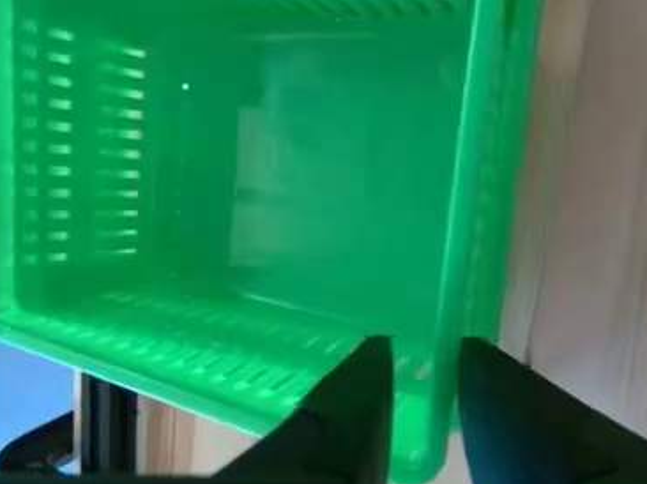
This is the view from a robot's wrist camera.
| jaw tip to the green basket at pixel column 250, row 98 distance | 14cm |
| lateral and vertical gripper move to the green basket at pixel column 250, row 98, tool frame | left 6cm / up 4cm |
